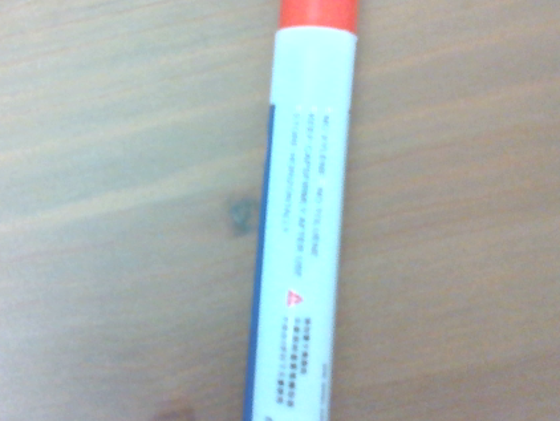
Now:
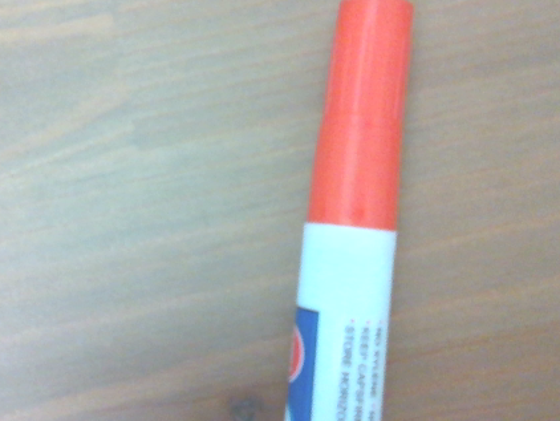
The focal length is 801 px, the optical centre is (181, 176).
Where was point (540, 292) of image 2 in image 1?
[500, 99]
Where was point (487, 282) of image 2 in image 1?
[454, 91]
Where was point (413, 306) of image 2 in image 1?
[389, 113]
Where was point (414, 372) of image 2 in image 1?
[390, 171]
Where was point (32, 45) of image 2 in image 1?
out of view
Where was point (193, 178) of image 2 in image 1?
[193, 4]
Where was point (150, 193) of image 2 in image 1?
[155, 18]
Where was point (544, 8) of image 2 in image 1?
out of view
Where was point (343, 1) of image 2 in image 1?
out of view
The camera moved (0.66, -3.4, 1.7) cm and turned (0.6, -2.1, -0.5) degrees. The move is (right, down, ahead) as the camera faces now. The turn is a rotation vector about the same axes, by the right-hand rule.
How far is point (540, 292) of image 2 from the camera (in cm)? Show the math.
In image 1: (500, 99)
Lens distortion: small
Corrected for the turn = (500, 99) rotated by (-0.6, 2.1, 0.5) degrees = (535, 109)
Parallax in y = 109 - 292 = -183 px
Pixels from centre = 109 - 176 = -67 px
Depth = (focal length * move down - pixels from centre * move ahead) / parallax = (801 * (-3.4) - (-67) * 1.7) / (-183) = (-2723.4 - (-113.9)) / (-183) = -2609.5 / (-183) = 14.3 cm
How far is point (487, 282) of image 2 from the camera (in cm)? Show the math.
In image 1: (454, 91)
Lens distortion: small
Corrected for the turn = (454, 91) rotated by (-0.6, 2.1, 0.5) degrees = (488, 101)
Parallax in y = 101 - 282 = -181 px
Pixels from centre = 101 - 176 = -75 px
Depth = (focal length * move down - pixels from centre * move ahead) / parallax = (801 * (-3.4) - (-75) * 1.7) / (-181) = (-2723.4 - (-127.5)) / (-181) = -2595.9 / (-181) = 14.3 cm
